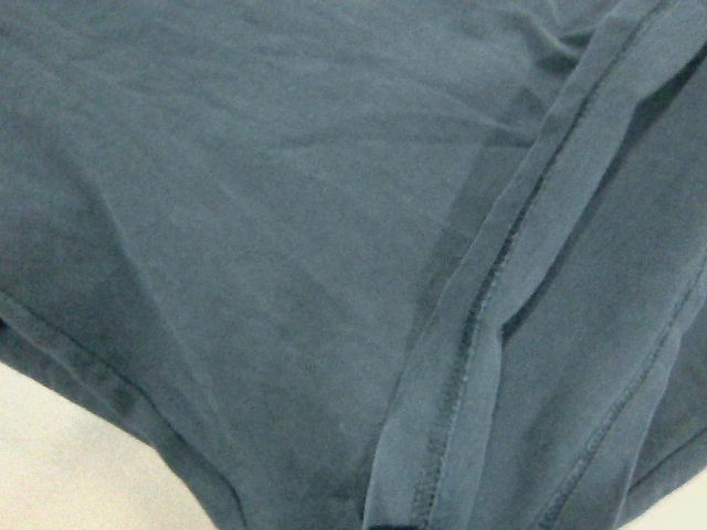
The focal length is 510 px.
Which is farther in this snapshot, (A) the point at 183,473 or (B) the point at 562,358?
(B) the point at 562,358

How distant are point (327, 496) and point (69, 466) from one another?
82mm

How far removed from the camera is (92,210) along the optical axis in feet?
0.554

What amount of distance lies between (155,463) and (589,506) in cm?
15.0

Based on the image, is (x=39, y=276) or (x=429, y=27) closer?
(x=39, y=276)

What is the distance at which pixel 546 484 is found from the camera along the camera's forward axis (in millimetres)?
179

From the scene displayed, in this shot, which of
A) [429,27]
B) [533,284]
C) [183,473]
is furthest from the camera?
[429,27]

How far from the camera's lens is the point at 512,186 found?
190 mm

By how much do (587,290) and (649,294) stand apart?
2.6cm

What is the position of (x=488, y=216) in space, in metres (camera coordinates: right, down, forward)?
(0.049, -0.017, 0.187)

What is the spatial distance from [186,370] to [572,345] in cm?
13.7

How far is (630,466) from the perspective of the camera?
186 millimetres

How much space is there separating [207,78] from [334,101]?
47mm

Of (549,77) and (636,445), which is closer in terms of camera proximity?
(636,445)

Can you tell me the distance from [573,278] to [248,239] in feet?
0.401

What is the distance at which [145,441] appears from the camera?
0.161m

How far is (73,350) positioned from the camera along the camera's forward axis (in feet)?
0.526

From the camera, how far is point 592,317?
0.193 meters

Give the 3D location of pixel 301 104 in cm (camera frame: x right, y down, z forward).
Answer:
(-2.0, -5.9, 18.9)

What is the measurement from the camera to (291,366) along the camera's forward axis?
0.551ft

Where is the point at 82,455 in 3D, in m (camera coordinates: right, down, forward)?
(-0.087, 0.061, 0.162)

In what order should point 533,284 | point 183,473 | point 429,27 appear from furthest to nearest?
point 429,27 > point 533,284 > point 183,473

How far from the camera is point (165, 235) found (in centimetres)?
16.9
